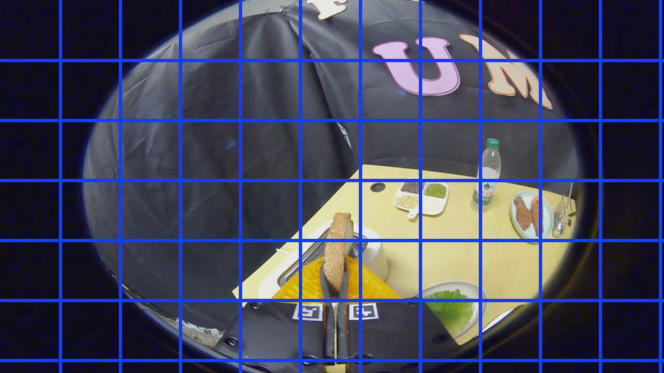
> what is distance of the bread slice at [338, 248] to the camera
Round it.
12 centimetres
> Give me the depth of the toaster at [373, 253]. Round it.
20 centimetres
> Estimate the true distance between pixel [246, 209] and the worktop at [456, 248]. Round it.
69 centimetres
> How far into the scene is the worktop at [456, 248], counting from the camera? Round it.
30 centimetres
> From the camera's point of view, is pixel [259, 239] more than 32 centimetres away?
yes
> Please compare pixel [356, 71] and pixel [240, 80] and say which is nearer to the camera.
pixel [240, 80]
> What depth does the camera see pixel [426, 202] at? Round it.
43 centimetres
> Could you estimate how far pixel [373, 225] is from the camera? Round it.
44 centimetres
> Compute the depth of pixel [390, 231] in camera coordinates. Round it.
41 centimetres
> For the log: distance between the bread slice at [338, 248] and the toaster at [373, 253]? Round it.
10 centimetres
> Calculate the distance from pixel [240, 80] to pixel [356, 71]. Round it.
46 centimetres
